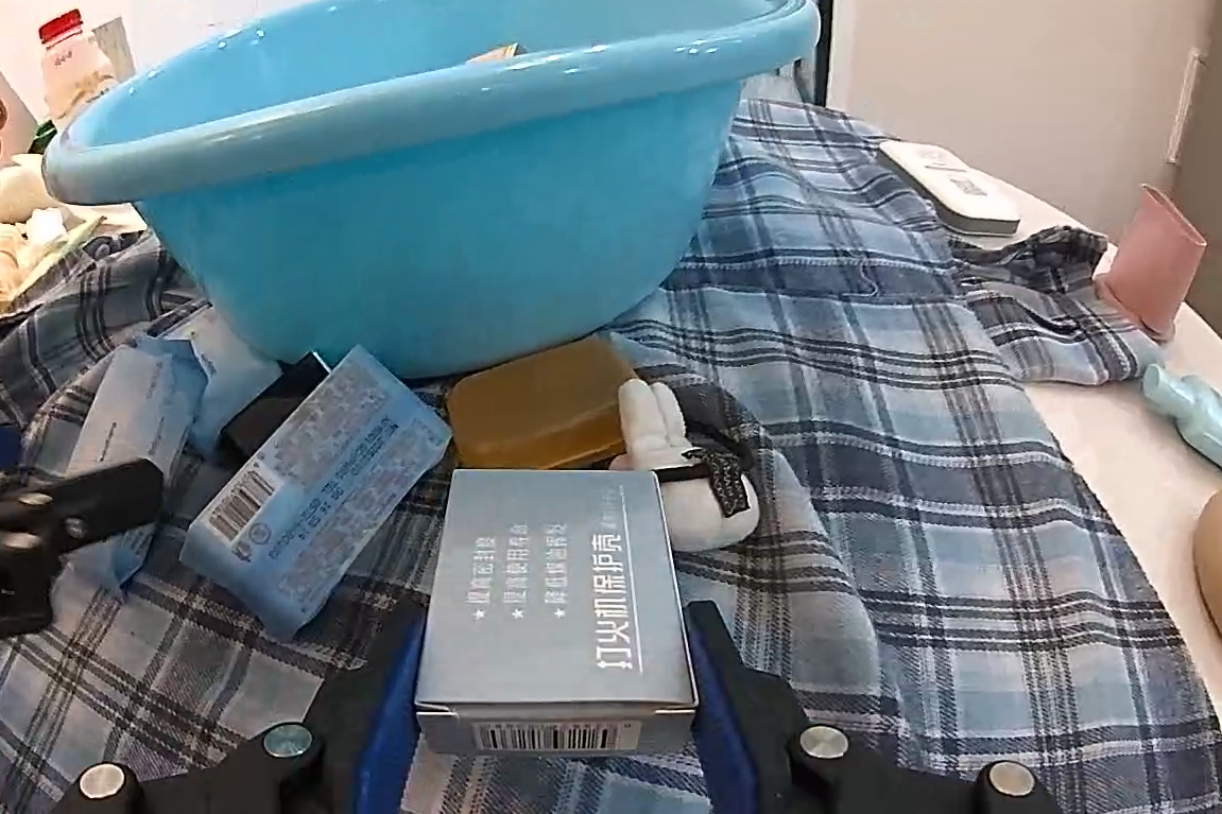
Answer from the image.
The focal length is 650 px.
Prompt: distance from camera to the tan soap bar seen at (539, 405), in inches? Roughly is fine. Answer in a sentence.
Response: The tan soap bar seen at (539, 405) appears at a camera distance of 8 in.

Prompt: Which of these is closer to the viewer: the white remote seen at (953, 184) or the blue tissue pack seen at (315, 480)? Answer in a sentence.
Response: Of the white remote seen at (953, 184) and the blue tissue pack seen at (315, 480), the lower depth value goes to the blue tissue pack.

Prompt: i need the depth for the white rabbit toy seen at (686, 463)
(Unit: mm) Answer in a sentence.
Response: The estimated depth of the white rabbit toy seen at (686, 463) from the camera is 176 mm.

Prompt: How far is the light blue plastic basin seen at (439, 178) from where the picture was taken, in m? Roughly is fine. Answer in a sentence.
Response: The distance from the camera to the light blue plastic basin seen at (439, 178) is 0.15 m.

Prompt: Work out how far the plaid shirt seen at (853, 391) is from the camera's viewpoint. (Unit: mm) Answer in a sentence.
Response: In this image, the depth of the plaid shirt seen at (853, 391) is roughly 212 mm.

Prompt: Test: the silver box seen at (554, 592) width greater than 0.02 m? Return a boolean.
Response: true

